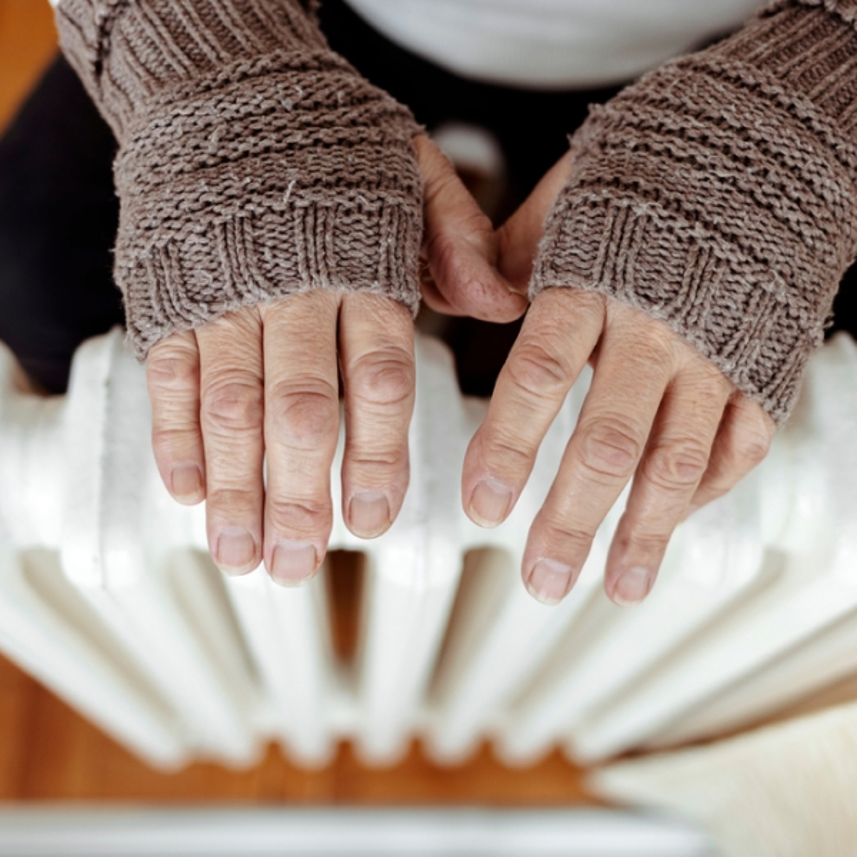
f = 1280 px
wondering how long the ribbed cuff located at column 269, row 263 is
[m] Leave out the unit.
=> 0.095
